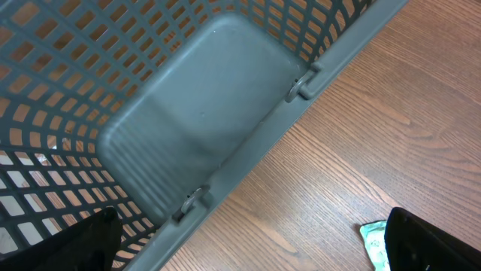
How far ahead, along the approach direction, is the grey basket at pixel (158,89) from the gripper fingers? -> 370 mm.
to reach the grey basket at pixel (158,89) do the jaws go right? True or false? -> False.
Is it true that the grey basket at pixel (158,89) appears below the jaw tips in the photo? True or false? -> False.
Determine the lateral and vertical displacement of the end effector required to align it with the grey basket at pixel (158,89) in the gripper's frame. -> 155 mm to the left, 48 mm down.
